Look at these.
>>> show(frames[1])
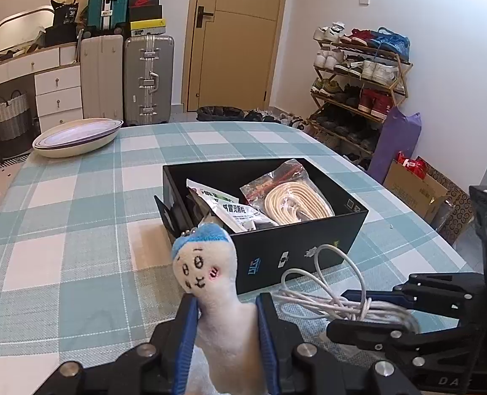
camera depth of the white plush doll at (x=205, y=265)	11.5 centimetres.
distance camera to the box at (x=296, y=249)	21.7 centimetres.
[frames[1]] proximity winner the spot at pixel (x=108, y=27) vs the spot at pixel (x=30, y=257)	The spot at pixel (x=30, y=257).
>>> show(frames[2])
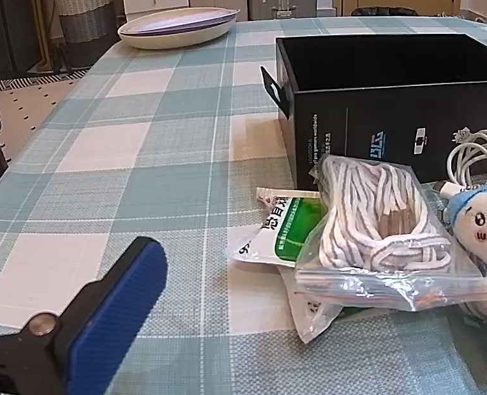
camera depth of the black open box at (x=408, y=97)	20.8 centimetres.
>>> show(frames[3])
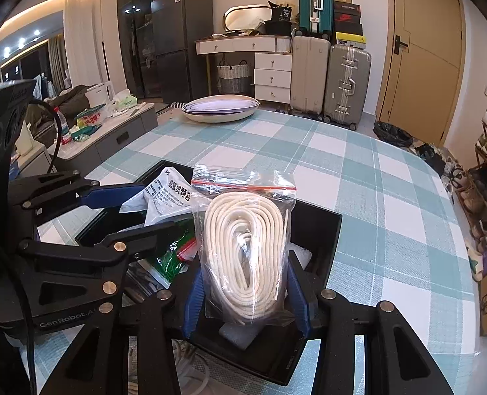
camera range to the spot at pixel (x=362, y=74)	116.9 centimetres.
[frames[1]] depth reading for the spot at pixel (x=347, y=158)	160.5 centimetres.
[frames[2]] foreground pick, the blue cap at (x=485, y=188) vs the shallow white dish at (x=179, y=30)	The blue cap.
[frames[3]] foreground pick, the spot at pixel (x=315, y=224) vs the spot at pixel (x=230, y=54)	The spot at pixel (x=315, y=224).
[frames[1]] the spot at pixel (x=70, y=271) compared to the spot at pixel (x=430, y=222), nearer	The spot at pixel (x=70, y=271).
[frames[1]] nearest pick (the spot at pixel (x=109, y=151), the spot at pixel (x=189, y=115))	The spot at pixel (x=109, y=151).
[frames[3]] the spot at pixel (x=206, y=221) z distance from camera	12.1 centimetres.
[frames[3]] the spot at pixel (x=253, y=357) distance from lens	12.3 centimetres.
